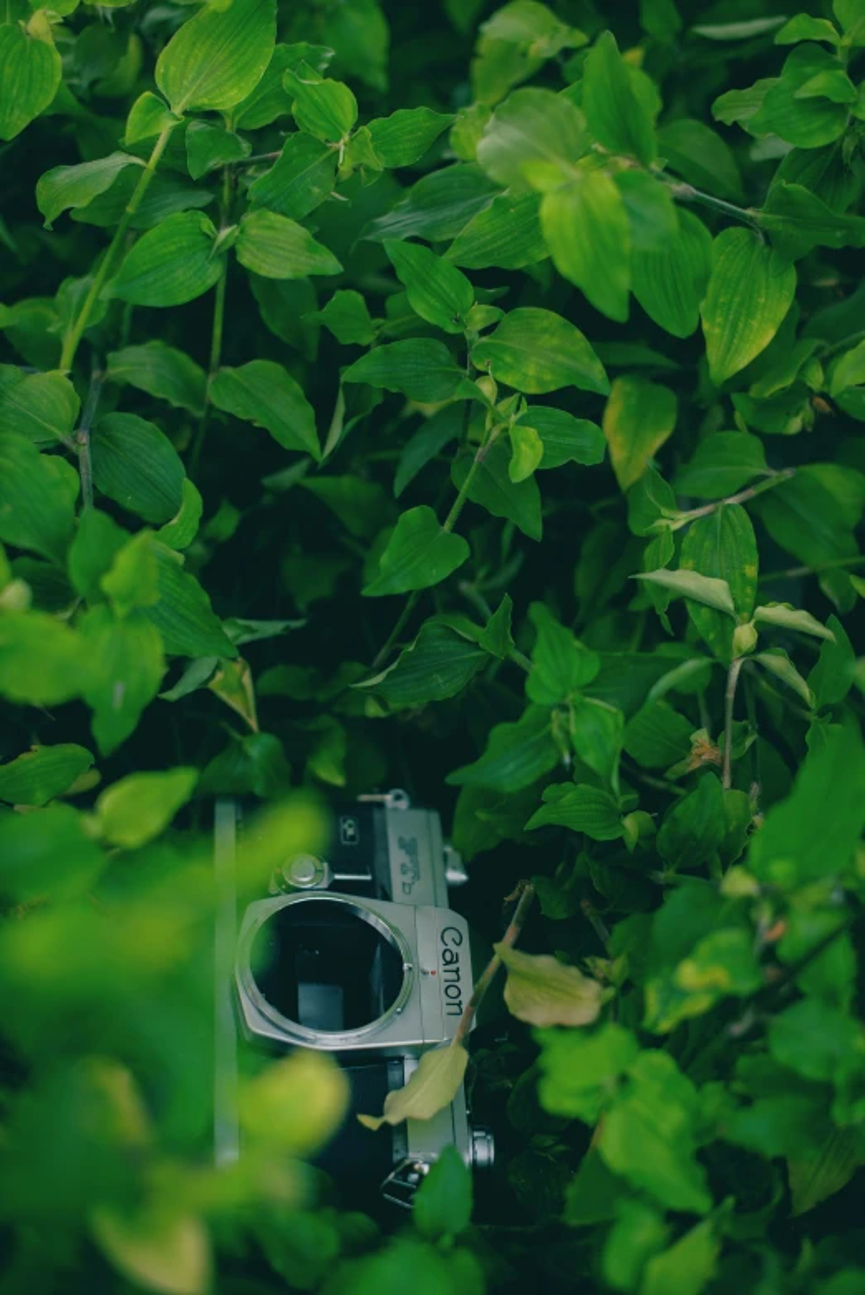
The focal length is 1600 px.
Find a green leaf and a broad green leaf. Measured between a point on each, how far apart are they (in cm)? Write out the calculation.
Green leaf: at (723, 565), depth ≈ 56.7 cm
Broad green leaf: at (743, 302), depth ≈ 56.5 cm
Offset across the image ≈ 9.3 cm
Depth offset = 56.7 - 56.5 = 0.2 cm
Total distance = √(offset across the image² + depth offset²) = √(9.3² + 0.2²) = 9.3 cm
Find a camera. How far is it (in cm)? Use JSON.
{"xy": [350, 982], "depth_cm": 59.2}
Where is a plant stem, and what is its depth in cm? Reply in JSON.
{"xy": [216, 322], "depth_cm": 59.4}
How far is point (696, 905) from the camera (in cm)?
47.2
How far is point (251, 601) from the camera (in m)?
0.690
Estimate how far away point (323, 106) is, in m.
0.524
